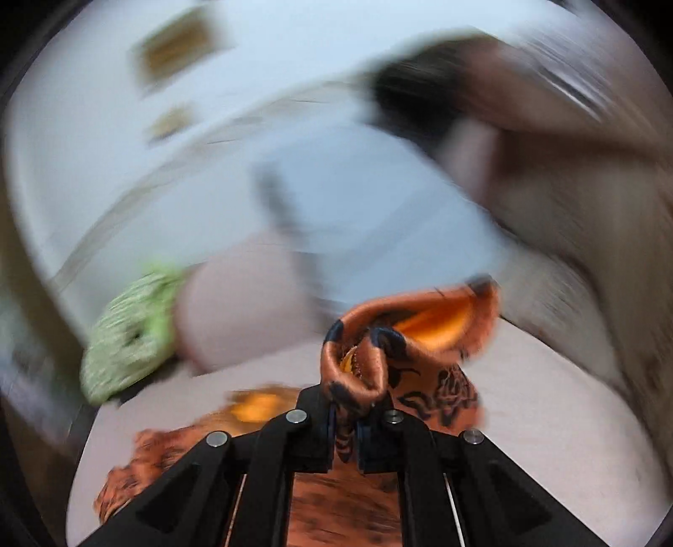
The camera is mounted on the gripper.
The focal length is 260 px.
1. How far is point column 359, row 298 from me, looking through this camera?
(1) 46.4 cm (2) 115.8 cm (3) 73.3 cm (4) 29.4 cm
1
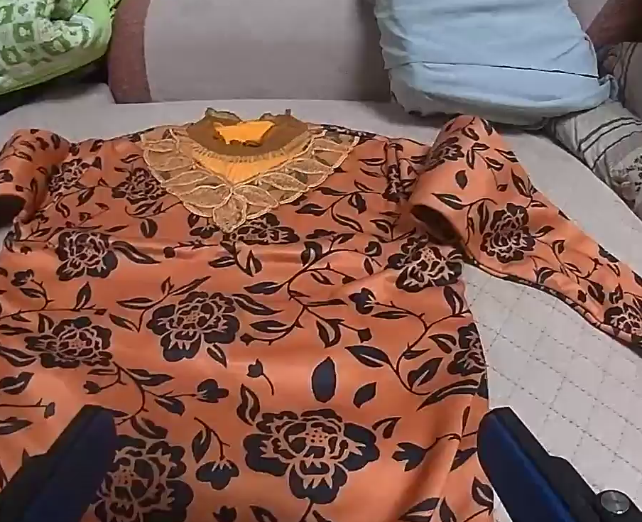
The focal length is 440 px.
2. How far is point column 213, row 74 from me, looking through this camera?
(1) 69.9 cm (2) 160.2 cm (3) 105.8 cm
1
